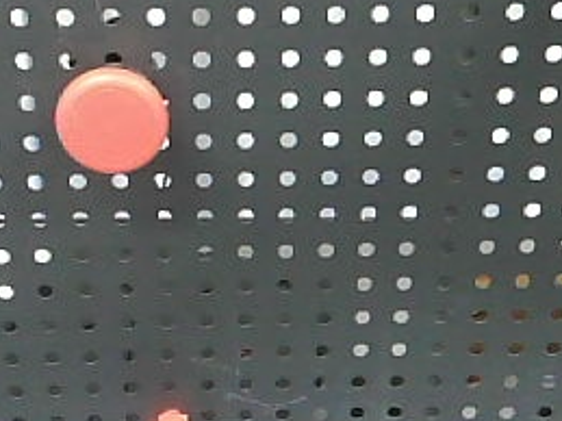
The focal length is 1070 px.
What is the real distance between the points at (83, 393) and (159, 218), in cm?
8.6
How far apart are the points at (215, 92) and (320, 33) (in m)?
0.043
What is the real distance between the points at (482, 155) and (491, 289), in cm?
5.9
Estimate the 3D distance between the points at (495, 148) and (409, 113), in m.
0.036
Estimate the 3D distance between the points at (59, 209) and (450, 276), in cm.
15.5
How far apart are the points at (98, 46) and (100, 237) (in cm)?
7.6
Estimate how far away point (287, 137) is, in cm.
39.5
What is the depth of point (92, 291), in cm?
42.3
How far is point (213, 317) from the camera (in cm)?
43.0
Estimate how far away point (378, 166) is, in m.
0.401
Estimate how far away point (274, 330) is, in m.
0.434
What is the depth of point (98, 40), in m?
0.377
